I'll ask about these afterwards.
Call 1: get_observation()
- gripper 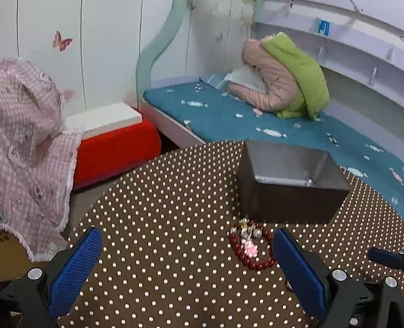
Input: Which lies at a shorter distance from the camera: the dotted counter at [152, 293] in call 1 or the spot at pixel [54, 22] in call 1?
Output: The dotted counter at [152, 293] in call 1 is closer.
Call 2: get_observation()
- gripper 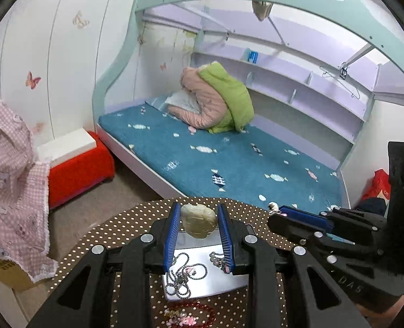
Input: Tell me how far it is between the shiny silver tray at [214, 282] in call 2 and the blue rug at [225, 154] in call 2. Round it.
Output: Just about 91 cm.
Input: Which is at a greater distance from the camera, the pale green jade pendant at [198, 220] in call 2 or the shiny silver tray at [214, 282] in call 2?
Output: I'd go with the shiny silver tray.
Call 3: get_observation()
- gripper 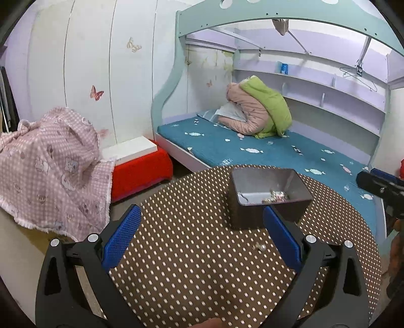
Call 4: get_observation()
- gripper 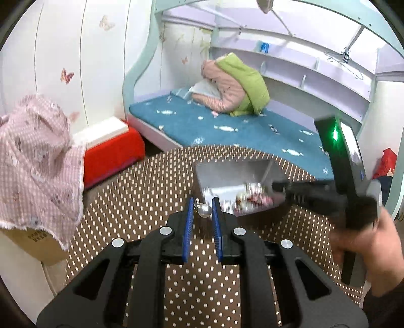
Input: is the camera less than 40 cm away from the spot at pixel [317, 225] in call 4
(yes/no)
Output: yes
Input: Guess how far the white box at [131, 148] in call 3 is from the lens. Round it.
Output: 116 cm or so.
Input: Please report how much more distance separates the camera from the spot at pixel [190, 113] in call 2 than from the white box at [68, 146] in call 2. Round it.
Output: 43 cm, approximately.
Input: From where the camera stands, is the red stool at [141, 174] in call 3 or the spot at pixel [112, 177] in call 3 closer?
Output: Looks like the spot at pixel [112, 177] in call 3.
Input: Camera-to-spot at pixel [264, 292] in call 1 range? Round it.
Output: About 19 cm from the camera.
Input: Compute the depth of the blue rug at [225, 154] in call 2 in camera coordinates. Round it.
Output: It's about 108 cm away.
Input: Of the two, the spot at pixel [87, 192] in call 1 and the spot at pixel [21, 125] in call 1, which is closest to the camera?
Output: the spot at pixel [21, 125] in call 1
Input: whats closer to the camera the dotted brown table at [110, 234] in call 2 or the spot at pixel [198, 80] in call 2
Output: The dotted brown table at [110, 234] in call 2 is nearer.
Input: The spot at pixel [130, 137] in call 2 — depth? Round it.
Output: It's 100 cm away.
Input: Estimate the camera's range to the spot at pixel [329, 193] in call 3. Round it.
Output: It's 31 cm away.
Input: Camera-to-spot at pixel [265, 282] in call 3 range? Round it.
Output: Around 16 cm.
